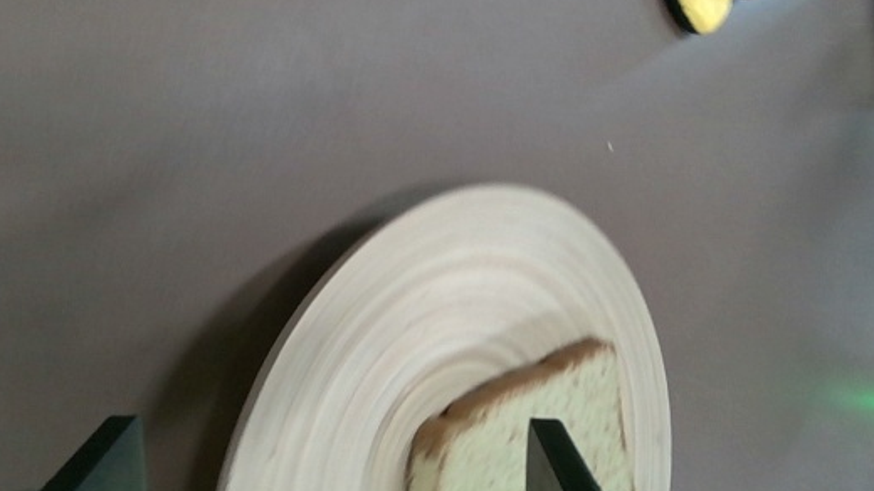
**Question:** is it lined up with the plate at [320, 387] within 50 millimeters or not
Return a boolean.
**Answer:** True

**Question:** Along the viewing direction, how far away is the plate at [320, 387]? [mm] Answer in a sentence.
**Answer:** The plate at [320, 387] appears at a camera distance of 264 millimeters.

